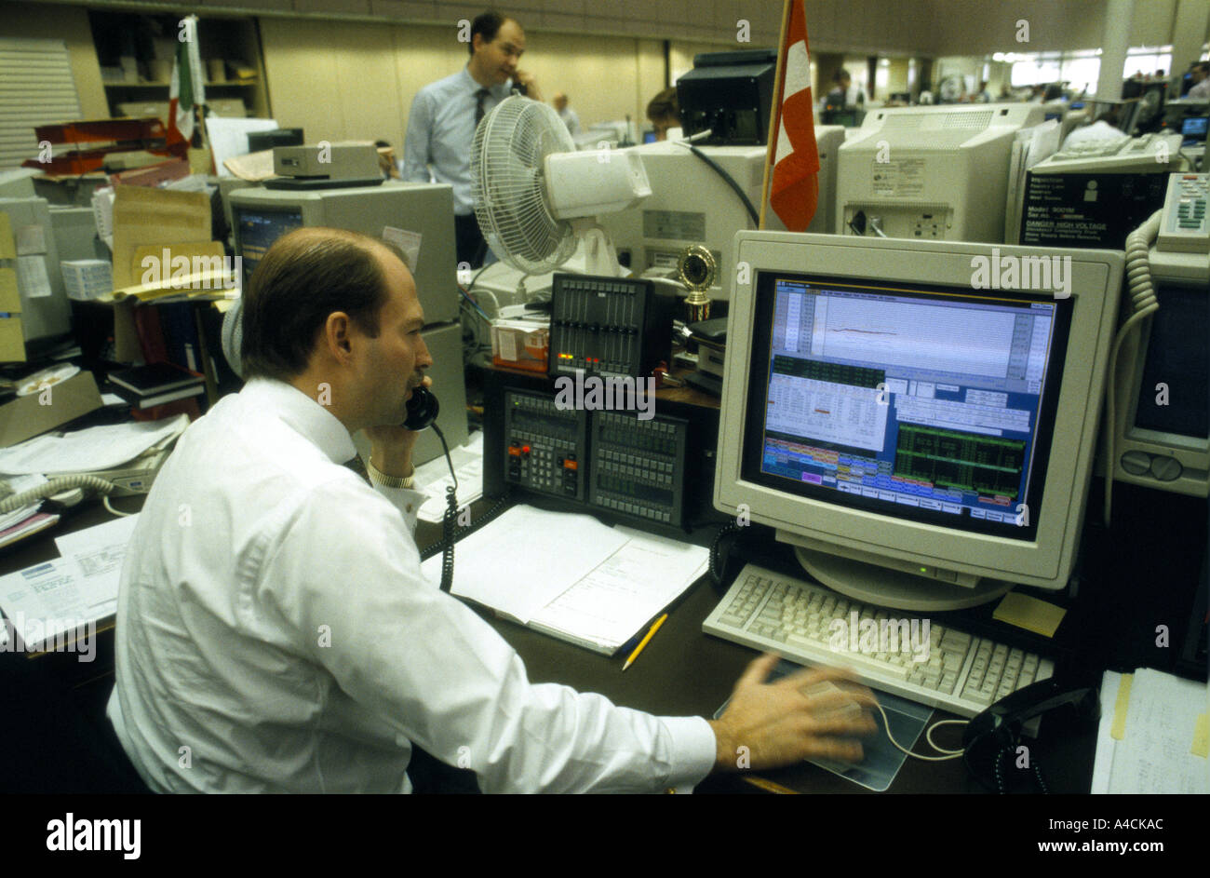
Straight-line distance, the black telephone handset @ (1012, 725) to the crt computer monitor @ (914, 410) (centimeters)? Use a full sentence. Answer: The vector from the black telephone handset @ (1012, 725) to the crt computer monitor @ (914, 410) has a length of 37.1 cm.
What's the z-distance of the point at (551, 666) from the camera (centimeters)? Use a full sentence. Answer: Relative to the camera, the point at (551, 666) sits at a depth of 123.7 cm.
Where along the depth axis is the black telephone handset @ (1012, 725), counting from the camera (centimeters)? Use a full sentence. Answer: From the viewpoint of this photo, the black telephone handset @ (1012, 725) is 103.3 cm away.
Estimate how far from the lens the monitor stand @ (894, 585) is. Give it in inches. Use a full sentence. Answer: The monitor stand @ (894, 585) sits 49.6 in from the camera.
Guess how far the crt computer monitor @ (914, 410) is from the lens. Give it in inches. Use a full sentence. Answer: Measured from the camera, the crt computer monitor @ (914, 410) is 46.4 in away.
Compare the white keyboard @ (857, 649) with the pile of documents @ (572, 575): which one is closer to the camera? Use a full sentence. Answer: Of the white keyboard @ (857, 649) and the pile of documents @ (572, 575), nearest the camera position is the white keyboard.
